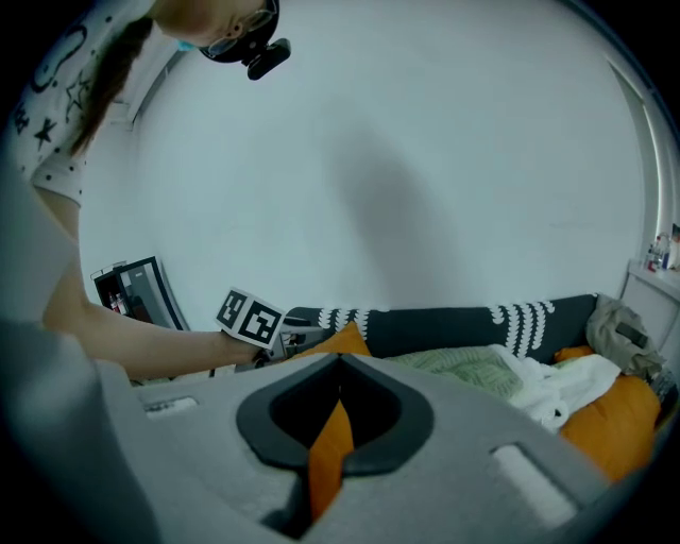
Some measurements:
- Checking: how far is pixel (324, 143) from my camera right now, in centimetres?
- 42 cm
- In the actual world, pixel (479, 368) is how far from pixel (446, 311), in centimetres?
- 20 cm
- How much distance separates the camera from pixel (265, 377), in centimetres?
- 7 cm
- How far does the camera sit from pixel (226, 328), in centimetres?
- 18 cm
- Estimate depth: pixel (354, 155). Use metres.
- 0.41 m
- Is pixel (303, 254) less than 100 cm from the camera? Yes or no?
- Yes
